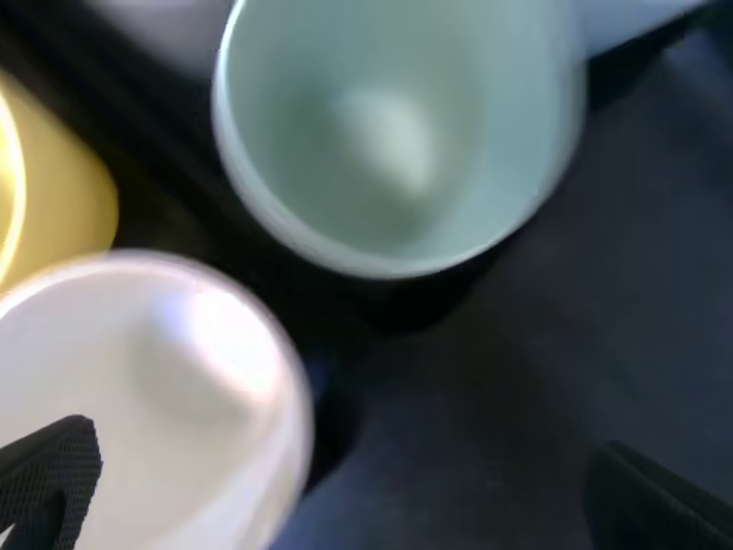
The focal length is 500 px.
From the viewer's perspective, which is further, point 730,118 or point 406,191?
point 730,118

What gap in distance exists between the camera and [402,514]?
0.647ft

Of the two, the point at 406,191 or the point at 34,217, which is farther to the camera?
the point at 406,191

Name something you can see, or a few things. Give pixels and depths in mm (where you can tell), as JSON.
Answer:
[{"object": "pale green cup", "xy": [387, 138], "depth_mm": 188}, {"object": "cream cup", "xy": [129, 405]}]

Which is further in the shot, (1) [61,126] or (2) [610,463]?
(1) [61,126]

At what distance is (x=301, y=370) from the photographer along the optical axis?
0.189m

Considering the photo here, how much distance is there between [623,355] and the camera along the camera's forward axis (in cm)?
20.9

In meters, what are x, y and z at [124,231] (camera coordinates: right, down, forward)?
(-0.090, -0.016, 0.181)

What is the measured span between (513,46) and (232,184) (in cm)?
11.2

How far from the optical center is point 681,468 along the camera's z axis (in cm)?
21.4

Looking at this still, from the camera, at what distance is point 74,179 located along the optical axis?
0.133 metres

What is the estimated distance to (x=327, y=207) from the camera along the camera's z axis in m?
0.188

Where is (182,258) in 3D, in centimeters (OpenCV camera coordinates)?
(-6.9, -0.6, 18.4)

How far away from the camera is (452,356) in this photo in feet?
0.651

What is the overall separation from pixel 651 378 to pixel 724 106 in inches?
4.51

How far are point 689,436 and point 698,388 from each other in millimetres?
20

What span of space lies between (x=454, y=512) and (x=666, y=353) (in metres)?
0.109

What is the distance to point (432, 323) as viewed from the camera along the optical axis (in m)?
0.197
